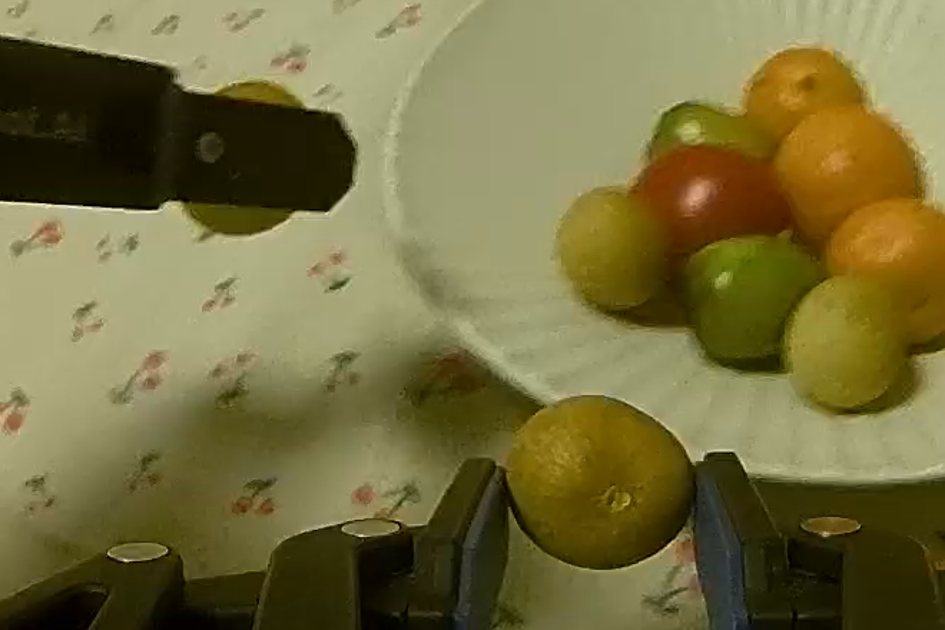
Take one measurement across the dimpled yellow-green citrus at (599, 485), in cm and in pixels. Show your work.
Actual size ~ 2.2 cm
Edge pixels: (599, 395), (599, 570)
Size in pixels = 570 - 395 = 175 px
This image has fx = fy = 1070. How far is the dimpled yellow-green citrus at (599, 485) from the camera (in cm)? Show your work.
Distance = focal length * actual size / size in pixels = 1070 * 2.2 / 175 = 13.5 cm
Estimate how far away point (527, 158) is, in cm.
28.5
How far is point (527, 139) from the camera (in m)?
0.289
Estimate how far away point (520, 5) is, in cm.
31.2
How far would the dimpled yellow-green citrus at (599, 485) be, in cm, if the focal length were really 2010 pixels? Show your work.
Distance = focal length * actual size / size in pixels = 2010 * 2.2 / 175 = 25.3 cm
